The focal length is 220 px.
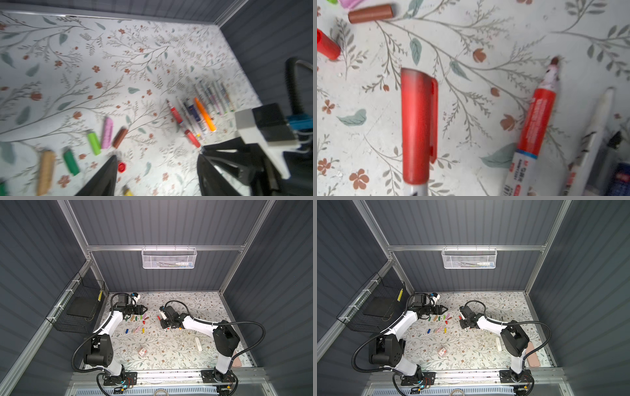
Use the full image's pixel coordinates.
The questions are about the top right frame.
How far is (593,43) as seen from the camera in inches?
7.83

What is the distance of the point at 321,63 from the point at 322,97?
30 mm

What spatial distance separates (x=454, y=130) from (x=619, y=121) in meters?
0.117

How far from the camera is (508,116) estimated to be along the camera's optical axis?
186 mm

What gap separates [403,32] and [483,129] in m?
0.105

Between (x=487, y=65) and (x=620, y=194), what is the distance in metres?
0.118

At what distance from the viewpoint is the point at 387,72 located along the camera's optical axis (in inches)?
7.37

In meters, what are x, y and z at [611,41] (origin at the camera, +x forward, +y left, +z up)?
(0.200, -0.098, 0.039)

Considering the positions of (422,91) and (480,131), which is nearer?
(422,91)

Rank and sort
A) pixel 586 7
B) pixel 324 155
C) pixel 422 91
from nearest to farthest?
pixel 422 91 < pixel 324 155 < pixel 586 7

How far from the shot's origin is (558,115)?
0.619 ft

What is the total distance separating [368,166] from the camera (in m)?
0.171

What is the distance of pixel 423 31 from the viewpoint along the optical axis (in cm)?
19.5

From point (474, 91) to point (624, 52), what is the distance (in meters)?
0.111

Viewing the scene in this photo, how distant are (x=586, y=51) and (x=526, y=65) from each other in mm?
44

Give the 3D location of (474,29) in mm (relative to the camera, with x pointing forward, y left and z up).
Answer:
(197, 2, 54)

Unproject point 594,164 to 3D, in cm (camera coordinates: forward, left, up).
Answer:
(17.8, -8.0, -4.4)

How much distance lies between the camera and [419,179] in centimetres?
8.0

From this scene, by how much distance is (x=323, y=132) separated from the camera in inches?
6.86

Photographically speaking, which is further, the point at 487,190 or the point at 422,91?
the point at 487,190

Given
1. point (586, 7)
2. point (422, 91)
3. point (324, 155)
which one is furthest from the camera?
point (586, 7)

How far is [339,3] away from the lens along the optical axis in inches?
7.77

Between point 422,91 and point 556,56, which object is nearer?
point 422,91
